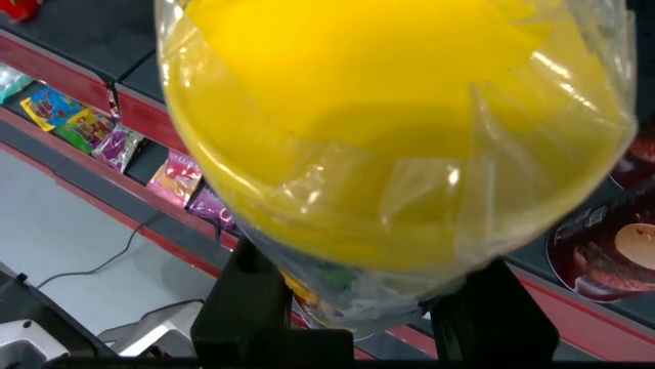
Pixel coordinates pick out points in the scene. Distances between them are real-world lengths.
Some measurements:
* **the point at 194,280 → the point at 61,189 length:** 651 mm
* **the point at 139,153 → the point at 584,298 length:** 868 mm
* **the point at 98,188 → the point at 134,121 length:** 1045 mm
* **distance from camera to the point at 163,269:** 1150 mm
